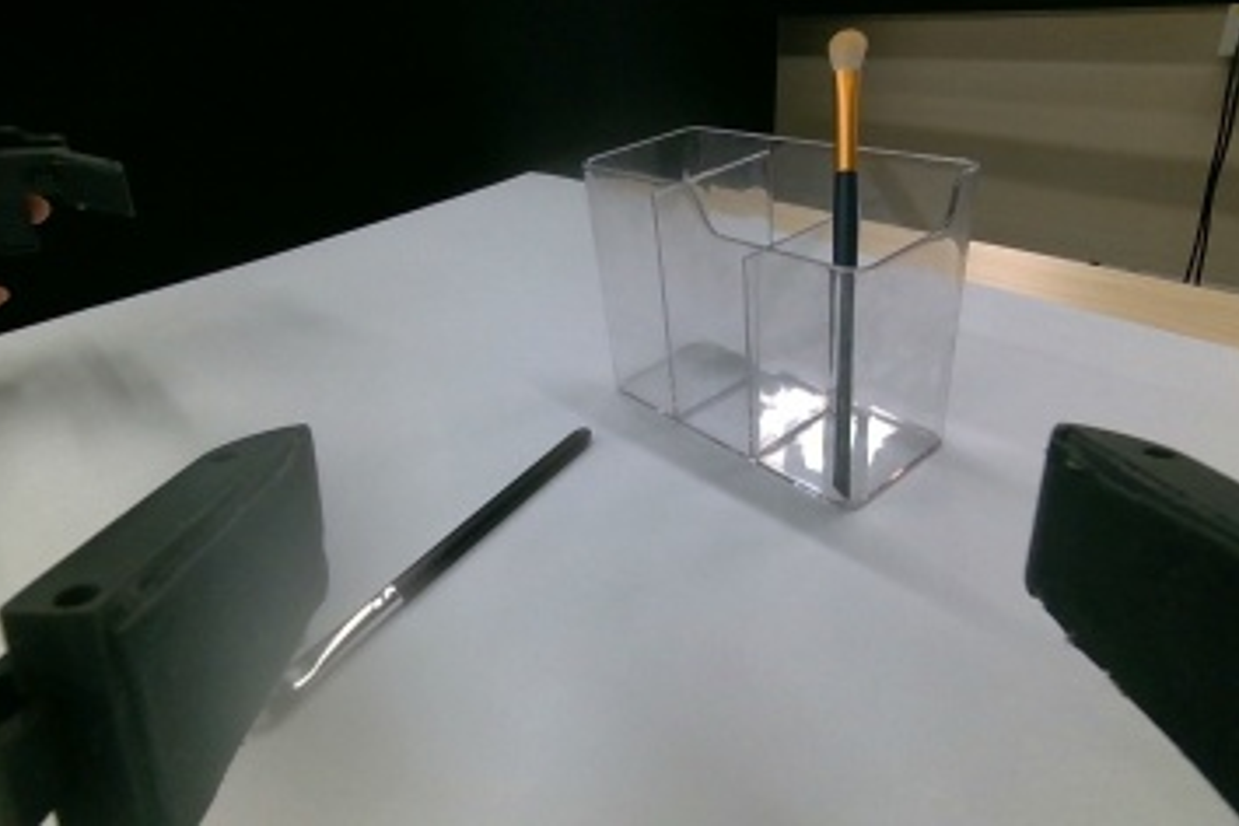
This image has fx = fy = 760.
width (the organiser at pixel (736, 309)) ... 5.0 inches
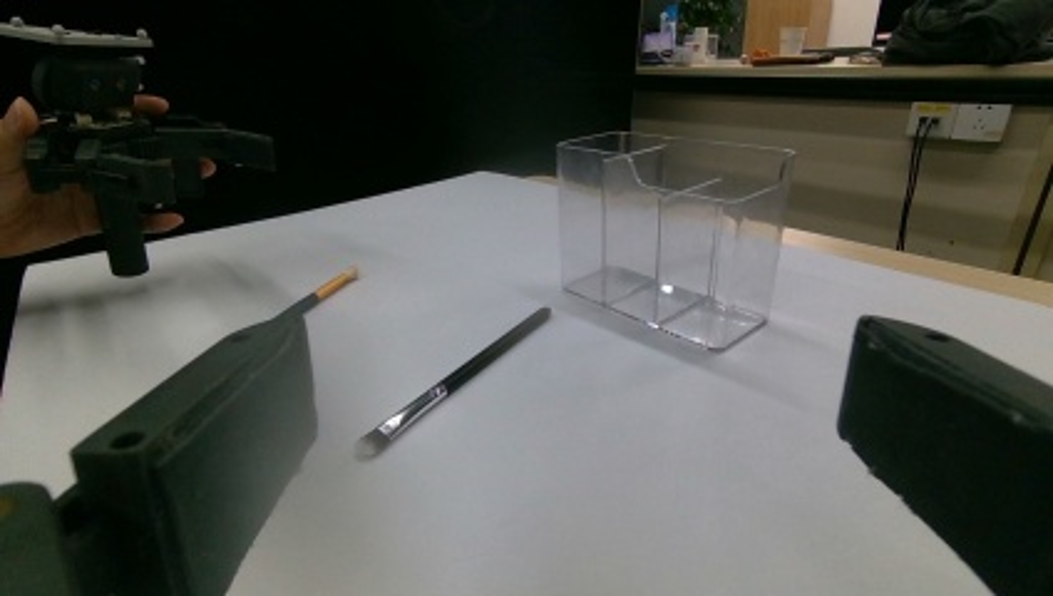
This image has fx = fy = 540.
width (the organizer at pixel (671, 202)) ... 5.1 inches
